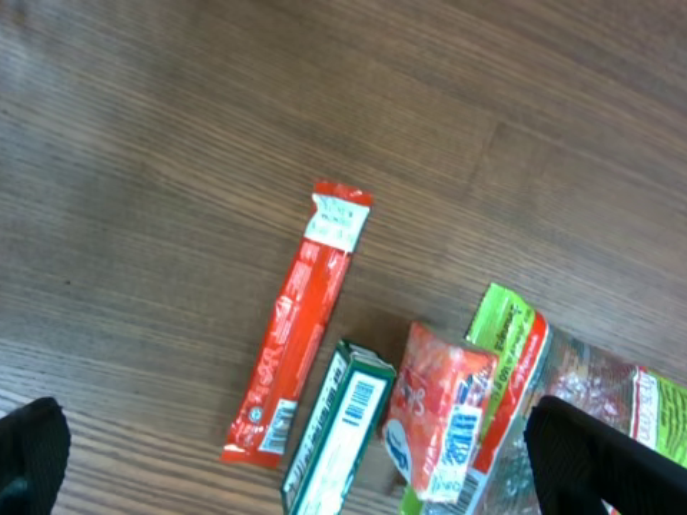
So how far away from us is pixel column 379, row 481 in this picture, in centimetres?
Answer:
Its depth is about 27.2 cm.
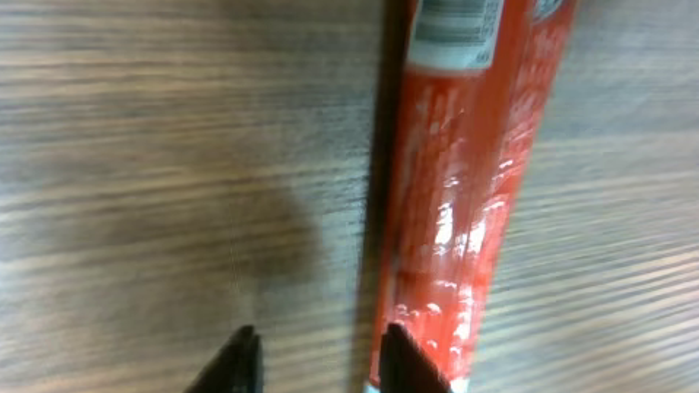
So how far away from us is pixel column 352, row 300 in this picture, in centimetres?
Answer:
Its depth is about 11.6 cm.
